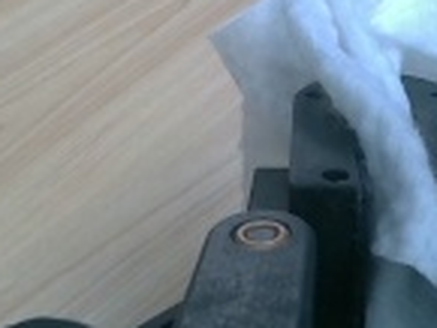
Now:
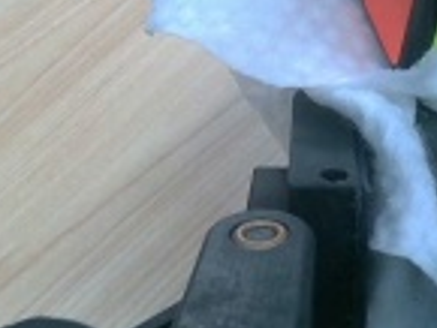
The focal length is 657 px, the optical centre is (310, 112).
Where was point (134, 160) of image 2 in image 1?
[129, 209]
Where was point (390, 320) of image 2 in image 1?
moved
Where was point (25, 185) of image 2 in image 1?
[24, 222]
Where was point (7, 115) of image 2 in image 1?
[12, 151]
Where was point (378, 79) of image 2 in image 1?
moved
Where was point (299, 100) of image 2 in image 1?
on the gripper
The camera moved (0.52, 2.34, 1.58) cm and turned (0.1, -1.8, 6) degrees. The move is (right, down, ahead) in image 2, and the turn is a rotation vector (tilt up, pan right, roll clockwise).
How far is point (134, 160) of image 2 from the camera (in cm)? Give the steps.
Same point in image 1: (129, 209)
Lens distortion: small
Corrected for the turn = (129, 209) rotated by (-0.1, 1.8, -6) degrees = (162, 227)
Shift in y = 227 - 160 = 67 px
Pixels from centre = 227 - 112 = 115 px
Depth = (focal length * move down - pixels from centre * move ahead) / shift = (657 * 2.34 - 115 * 1.58) / 67 = (1537.38 - 181.7) / 67 = 1355.68 / 67 = 20.2 cm
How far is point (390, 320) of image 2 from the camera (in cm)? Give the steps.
Same point in image 1: it moved, so can't triangulate
Depth by eye ~ 8.1 cm
